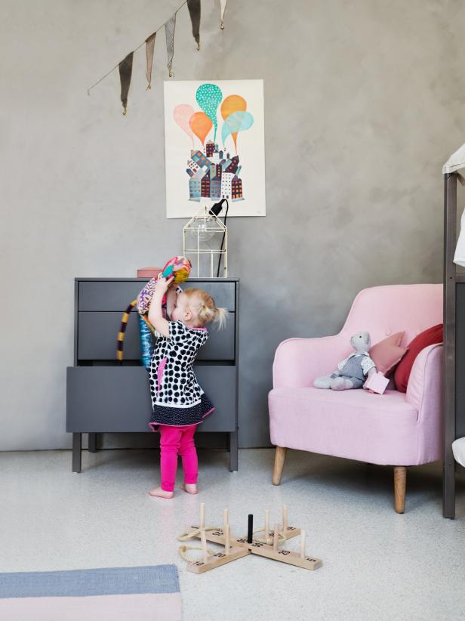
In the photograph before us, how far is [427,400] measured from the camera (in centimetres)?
233

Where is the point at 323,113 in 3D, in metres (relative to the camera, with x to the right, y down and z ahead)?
(0.46, -1.00, 3.41)

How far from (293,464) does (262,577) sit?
1.30 m

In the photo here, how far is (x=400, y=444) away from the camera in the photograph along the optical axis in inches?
90.8

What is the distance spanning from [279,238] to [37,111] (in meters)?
1.35

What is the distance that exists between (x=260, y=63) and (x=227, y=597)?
2.62 m

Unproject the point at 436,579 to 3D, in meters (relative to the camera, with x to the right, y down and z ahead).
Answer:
(0.53, 0.69, 1.74)

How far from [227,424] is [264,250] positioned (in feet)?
3.36

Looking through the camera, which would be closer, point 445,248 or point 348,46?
point 445,248

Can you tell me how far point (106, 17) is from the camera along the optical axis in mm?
3314

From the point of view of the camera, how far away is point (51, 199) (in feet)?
10.9

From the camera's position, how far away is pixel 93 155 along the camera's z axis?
3.33 metres

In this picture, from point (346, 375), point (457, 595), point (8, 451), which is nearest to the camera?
point (457, 595)

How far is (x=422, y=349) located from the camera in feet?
8.44

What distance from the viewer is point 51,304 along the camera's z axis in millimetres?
3320

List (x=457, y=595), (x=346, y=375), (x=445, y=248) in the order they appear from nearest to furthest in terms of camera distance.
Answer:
(x=457, y=595) < (x=445, y=248) < (x=346, y=375)

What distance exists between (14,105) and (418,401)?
2.36 meters

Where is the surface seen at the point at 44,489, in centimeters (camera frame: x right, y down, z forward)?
(-73, 69, 260)

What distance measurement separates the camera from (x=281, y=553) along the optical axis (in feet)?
6.08

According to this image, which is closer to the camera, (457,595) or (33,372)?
(457,595)

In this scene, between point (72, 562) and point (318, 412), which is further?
point (318, 412)

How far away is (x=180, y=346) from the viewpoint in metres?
2.55

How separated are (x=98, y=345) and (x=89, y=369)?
178 millimetres
